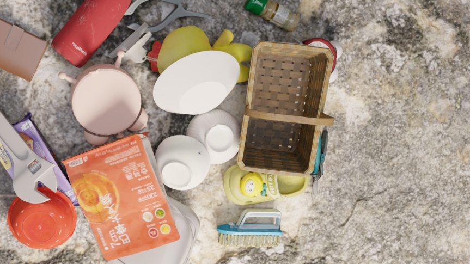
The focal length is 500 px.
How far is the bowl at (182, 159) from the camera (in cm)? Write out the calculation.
Edge pixels: (155, 159), (210, 159)
Real size across the view: about 10.7 cm
Apparent size = 210 - 155 = 55 px
Depth = focal length * real size / apparent size = 500 * 10.7 / 55 = 97.3 cm
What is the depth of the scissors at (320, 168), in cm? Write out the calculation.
Edge pixels: (328, 131), (311, 198)
Real size across the view: about 14.9 cm
Apparent size = sqrt((328 - 311)^2 + (198 - 131)^2) = 69 px
Depth = focal length * real size / apparent size = 500 * 14.9 / 69 = 108.0 cm
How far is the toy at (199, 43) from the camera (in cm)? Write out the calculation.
Edge pixels: (153, 46), (250, 57)
Real size across the view: about 19.1 cm
Apparent size = sqrt((250 - 153)^2 + (57 - 46)^2) = 98 px
Depth = focal length * real size / apparent size = 500 * 19.1 / 98 = 97.4 cm
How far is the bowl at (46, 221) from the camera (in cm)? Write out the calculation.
Edge pixels: (6, 218), (76, 218)
Real size across the view: about 13.2 cm
Apparent size = 76 - 6 = 70 px
Depth = focal length * real size / apparent size = 500 * 13.2 / 70 = 94.3 cm
